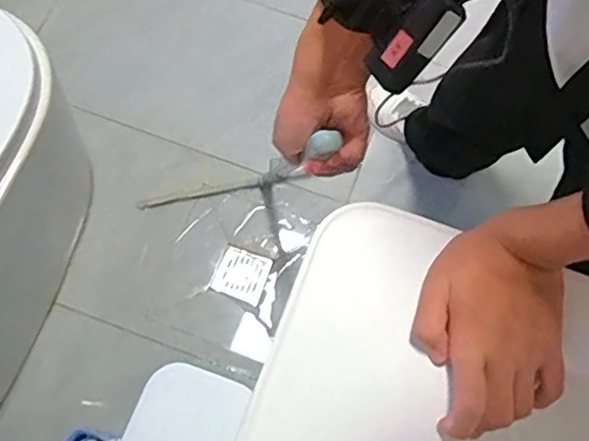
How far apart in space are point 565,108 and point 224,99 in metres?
1.051

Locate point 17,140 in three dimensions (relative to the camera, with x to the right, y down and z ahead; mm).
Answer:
(-406, -118, 890)

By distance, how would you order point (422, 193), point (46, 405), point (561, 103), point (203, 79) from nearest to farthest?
point (561, 103) < point (46, 405) < point (422, 193) < point (203, 79)

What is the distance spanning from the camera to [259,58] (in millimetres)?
1455

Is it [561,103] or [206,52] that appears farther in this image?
[206,52]

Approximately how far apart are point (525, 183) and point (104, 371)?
0.901m

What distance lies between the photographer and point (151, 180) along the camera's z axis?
4.368ft

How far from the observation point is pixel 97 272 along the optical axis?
4.107ft

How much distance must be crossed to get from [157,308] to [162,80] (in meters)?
0.541

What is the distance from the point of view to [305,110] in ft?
1.559

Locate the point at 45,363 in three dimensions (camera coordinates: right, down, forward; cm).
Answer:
(-48.2, 27.8, 119.2)

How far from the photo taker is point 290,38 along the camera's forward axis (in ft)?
4.838

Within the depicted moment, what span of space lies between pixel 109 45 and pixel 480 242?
1.241m

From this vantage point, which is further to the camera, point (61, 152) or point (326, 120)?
point (61, 152)

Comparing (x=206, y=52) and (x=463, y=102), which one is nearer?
(x=463, y=102)

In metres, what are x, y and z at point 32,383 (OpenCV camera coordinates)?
(-0.500, 0.311, 1.175)

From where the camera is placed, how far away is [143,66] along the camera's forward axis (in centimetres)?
142.5

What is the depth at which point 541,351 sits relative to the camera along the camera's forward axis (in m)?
0.400

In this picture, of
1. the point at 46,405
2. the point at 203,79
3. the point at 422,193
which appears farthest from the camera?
the point at 203,79

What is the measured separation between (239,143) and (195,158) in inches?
4.09

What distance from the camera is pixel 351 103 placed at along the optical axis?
0.476 meters

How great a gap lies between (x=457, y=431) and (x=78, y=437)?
87.5 centimetres

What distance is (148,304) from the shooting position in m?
1.243
